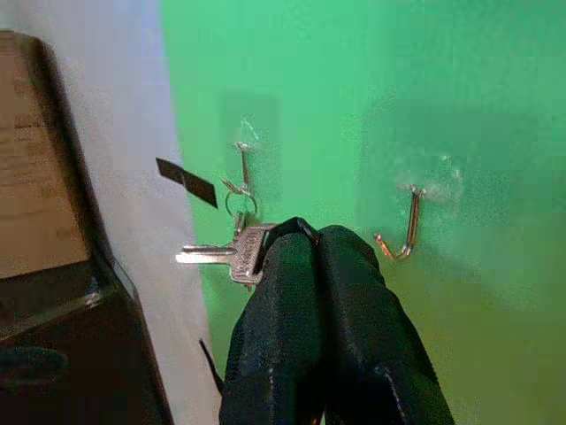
From the lens, the point at (401, 90) is about 11.0 cm away.
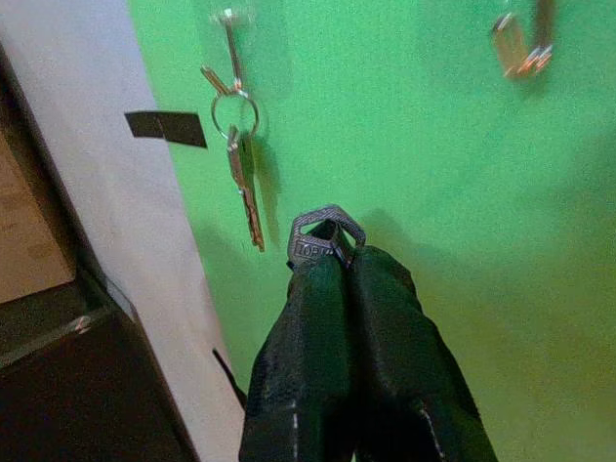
From the lens, the small key seen at (329, 213) is about 11.2 cm away.
